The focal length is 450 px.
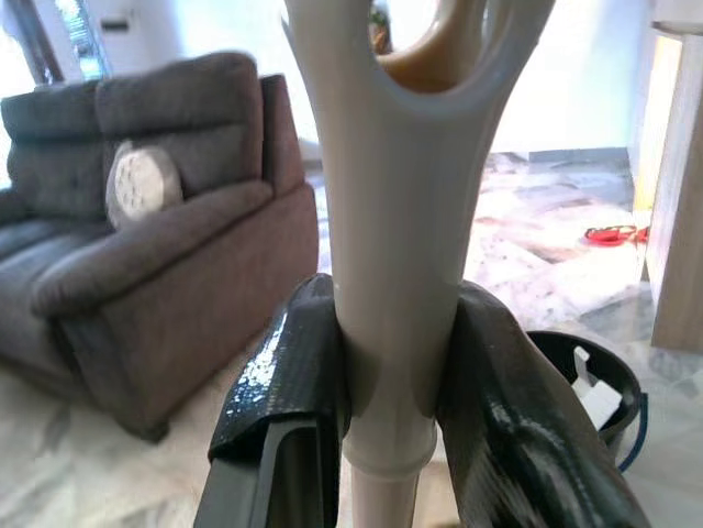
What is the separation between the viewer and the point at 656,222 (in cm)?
135.5

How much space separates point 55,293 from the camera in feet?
2.93

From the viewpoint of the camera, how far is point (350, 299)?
7.4 cm

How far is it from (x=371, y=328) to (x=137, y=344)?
1.04m

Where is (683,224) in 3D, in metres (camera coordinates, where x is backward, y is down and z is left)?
(-1.045, -0.091, -0.776)

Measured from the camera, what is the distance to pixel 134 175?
128.7 centimetres

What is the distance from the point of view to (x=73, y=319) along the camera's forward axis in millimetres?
967

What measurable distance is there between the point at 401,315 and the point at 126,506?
118.8 cm

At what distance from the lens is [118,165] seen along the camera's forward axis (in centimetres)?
131.9

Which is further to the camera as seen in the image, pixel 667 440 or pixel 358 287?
pixel 667 440

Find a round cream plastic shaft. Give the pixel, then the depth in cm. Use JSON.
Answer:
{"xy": [401, 243], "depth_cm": 6.3}

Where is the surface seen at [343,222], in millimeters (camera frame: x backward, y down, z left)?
(-70, -6, 2)

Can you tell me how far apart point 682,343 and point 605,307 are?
9.74 inches

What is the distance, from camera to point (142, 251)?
38.26 inches

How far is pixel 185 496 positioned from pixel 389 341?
1.12 metres

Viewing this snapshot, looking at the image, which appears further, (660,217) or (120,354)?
(660,217)

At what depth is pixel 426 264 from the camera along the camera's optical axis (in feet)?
0.21

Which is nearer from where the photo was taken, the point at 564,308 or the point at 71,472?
the point at 71,472
